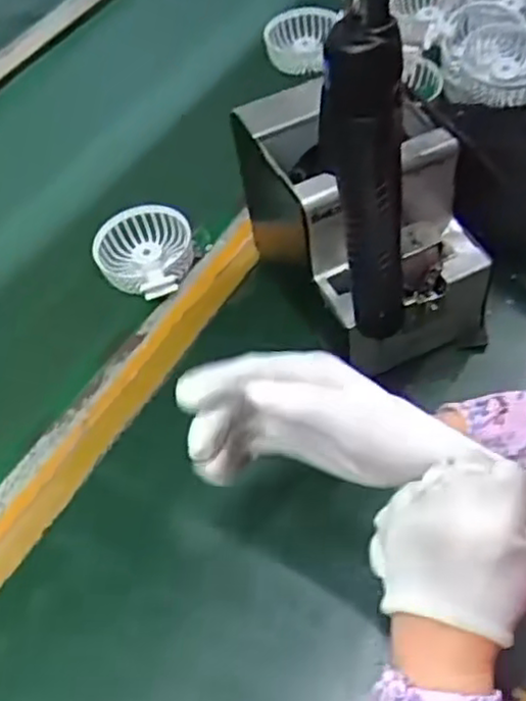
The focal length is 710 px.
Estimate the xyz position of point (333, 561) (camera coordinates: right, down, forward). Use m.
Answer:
(0.048, 0.145, 0.469)

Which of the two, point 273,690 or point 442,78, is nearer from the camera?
point 273,690

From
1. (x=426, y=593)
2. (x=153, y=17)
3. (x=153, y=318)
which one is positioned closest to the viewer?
(x=426, y=593)

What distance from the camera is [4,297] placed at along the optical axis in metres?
0.690

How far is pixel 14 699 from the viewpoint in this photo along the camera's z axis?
0.448m

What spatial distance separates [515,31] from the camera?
0.721 metres

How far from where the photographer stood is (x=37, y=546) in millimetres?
523

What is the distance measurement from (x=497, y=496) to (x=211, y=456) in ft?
0.515

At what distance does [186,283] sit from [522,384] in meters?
0.305

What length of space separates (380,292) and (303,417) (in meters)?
0.123

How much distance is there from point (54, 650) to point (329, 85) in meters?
0.385

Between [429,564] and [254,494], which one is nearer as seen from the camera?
[429,564]

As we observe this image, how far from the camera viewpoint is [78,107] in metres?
1.173

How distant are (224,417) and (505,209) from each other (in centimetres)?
32.4

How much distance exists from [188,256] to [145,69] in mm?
668

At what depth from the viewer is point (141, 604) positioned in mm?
476

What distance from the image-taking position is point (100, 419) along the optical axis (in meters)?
0.579

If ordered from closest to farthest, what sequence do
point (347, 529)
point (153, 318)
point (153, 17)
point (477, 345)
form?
1. point (347, 529)
2. point (477, 345)
3. point (153, 318)
4. point (153, 17)

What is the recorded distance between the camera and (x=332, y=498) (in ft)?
1.610

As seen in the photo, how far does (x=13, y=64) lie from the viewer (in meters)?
0.994

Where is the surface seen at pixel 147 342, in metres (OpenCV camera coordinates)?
(-0.096, -0.005, 0.616)

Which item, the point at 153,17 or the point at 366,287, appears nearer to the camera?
the point at 366,287

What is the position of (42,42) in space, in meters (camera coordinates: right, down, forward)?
(-0.293, -0.409, 1.053)
